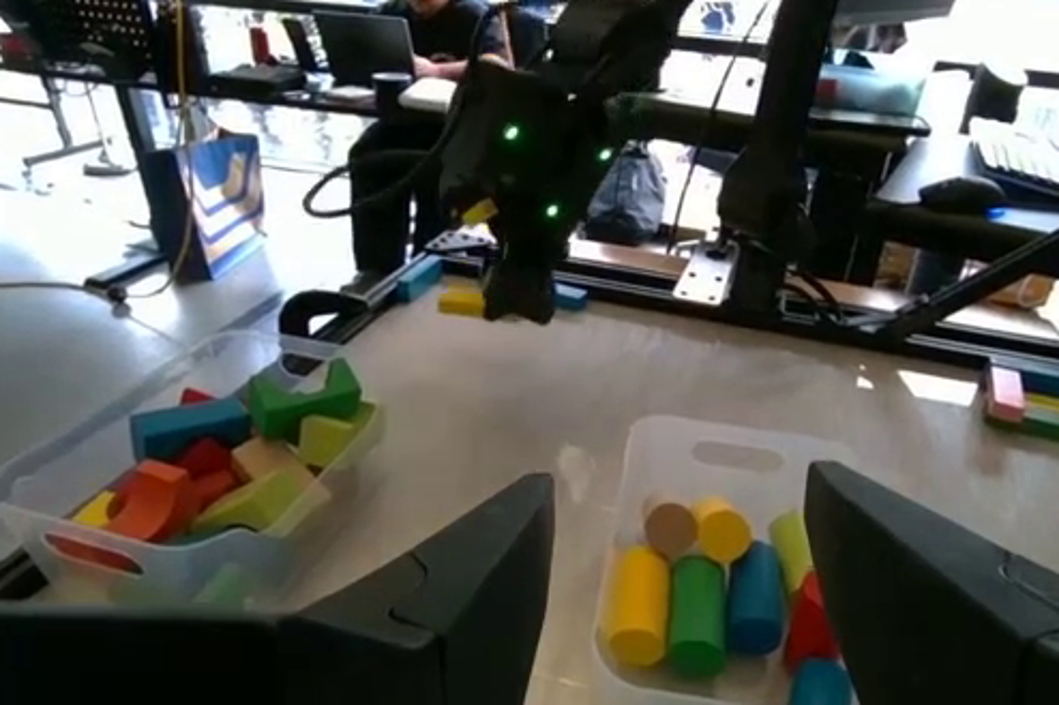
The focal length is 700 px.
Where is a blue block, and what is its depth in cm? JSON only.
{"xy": [168, 427], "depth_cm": 40.4}
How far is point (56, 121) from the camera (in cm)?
346.7
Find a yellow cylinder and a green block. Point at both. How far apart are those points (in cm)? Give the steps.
Yellow cylinder: at (639, 588), depth ~ 37.4 cm
Green block: at (277, 406), depth ~ 41.5 cm
Gap in the image plane ~ 23.5 cm
Depth gap = 41.5 - 37.4 = 4.1 cm
Distance = sqrt(gap in the image plane**2 + depth gap**2) = sqrt(23.5**2 + 4.1**2) = 23.9 cm
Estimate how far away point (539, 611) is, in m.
0.092
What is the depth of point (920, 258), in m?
0.999
